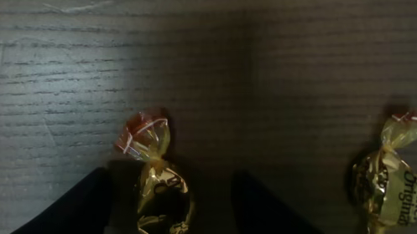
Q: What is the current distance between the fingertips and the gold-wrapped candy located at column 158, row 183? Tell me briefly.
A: The gold-wrapped candy located at column 158, row 183 sits 0.014 meters from the gripper's fingertips.
